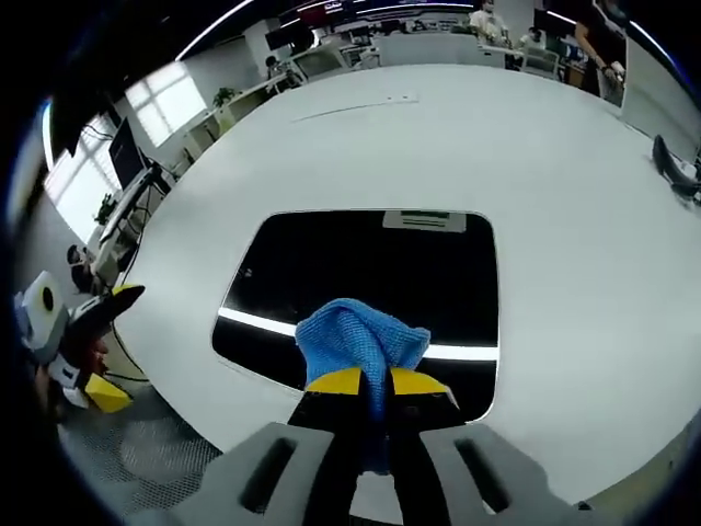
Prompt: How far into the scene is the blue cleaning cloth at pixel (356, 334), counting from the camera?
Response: ~10.5 centimeters

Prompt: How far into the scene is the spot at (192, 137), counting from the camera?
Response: ~320.6 centimeters

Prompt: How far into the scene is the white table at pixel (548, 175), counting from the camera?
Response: ~19.1 centimeters

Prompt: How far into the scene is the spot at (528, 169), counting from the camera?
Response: ~20.2 centimeters

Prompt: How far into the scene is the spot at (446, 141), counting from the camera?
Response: ~25.6 centimeters

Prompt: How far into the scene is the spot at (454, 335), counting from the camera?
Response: ~13.1 centimeters

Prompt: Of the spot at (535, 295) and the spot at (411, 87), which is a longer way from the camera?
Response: the spot at (411, 87)

